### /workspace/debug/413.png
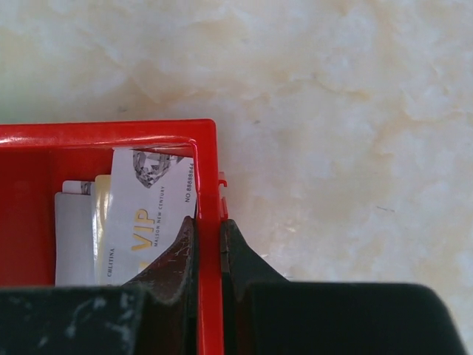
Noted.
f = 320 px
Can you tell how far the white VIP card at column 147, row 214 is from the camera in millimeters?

153 millimetres.

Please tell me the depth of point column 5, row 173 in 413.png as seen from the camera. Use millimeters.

154 millimetres.

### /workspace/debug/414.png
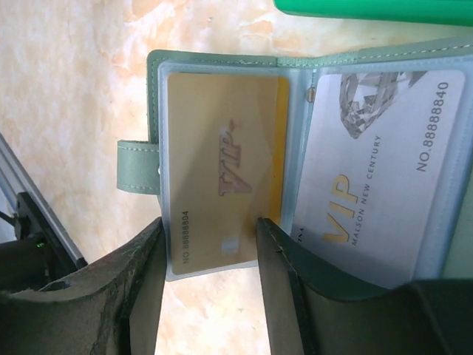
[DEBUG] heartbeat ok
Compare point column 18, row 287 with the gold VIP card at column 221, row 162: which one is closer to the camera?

The gold VIP card at column 221, row 162.

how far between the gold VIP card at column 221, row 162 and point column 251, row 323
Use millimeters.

102 millimetres.

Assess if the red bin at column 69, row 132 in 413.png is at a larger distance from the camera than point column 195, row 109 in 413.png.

Nope.

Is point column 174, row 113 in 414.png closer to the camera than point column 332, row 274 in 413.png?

Yep.

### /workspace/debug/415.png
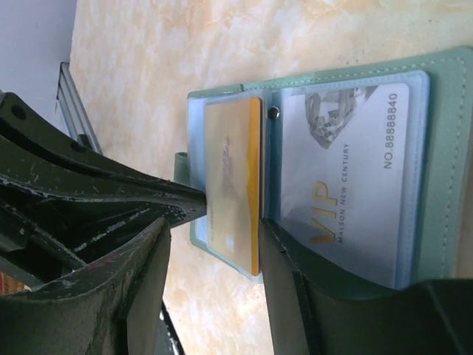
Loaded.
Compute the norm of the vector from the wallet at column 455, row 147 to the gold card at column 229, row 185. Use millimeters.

102 millimetres.

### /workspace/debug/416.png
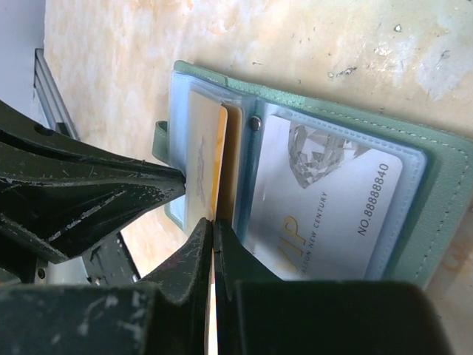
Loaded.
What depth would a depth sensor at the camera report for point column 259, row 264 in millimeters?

91 millimetres.

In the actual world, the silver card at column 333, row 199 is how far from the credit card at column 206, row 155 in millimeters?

67 millimetres.

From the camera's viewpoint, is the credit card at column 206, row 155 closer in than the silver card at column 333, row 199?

Nope.

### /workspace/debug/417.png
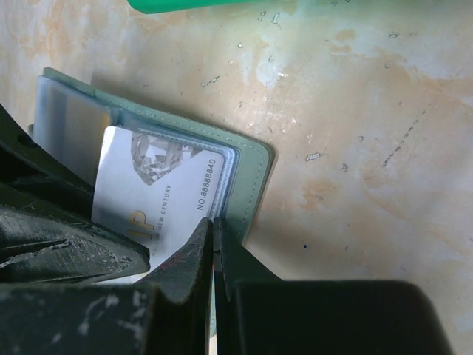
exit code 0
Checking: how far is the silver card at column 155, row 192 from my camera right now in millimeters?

147 millimetres.

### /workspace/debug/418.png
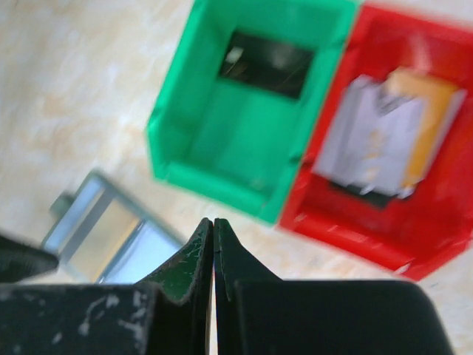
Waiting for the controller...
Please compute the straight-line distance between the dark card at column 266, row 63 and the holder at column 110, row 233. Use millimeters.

230 millimetres.

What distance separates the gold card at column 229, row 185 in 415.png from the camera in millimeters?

171 millimetres.

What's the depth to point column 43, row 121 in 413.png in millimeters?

201 millimetres.

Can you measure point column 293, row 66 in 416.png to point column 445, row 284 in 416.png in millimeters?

95 millimetres.

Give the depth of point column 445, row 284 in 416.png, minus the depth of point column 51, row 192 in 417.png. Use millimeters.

-49 millimetres.

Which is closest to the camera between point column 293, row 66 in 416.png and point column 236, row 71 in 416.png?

Point column 293, row 66 in 416.png.

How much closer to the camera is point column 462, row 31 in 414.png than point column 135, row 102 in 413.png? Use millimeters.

96 millimetres.

